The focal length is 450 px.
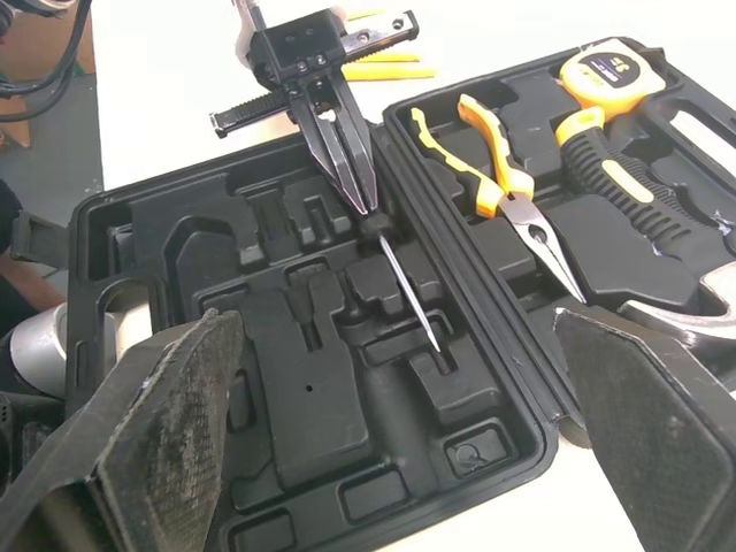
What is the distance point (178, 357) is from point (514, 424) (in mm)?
151

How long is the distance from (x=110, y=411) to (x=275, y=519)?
0.470 ft

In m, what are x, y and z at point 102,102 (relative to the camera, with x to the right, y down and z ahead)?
(-0.211, -0.141, 0.365)

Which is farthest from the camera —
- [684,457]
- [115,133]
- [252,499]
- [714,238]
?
[115,133]

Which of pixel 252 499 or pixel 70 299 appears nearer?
pixel 252 499

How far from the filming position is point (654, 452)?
67mm

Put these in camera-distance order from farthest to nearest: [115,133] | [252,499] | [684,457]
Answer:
[115,133]
[252,499]
[684,457]

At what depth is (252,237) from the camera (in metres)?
0.252

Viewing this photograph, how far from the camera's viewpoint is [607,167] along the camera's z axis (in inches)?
9.68

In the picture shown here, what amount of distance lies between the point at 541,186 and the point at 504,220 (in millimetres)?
44

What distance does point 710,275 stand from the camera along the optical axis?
0.677 ft

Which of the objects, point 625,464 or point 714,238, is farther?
point 714,238

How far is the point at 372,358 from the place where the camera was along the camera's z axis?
210 mm

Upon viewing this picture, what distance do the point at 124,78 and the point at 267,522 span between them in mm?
374

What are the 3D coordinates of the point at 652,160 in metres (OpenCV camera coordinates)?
(0.170, -0.069, 0.263)

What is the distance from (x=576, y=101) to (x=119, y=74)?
1.202 ft

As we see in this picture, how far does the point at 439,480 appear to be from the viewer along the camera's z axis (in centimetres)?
17.8

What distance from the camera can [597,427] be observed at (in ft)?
0.274

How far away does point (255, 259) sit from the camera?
24.5 centimetres

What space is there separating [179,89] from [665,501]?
0.405 m

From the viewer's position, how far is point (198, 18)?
0.428m

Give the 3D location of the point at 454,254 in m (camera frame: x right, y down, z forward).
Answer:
(0.045, -0.011, 0.224)

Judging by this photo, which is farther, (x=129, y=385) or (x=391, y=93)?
(x=391, y=93)
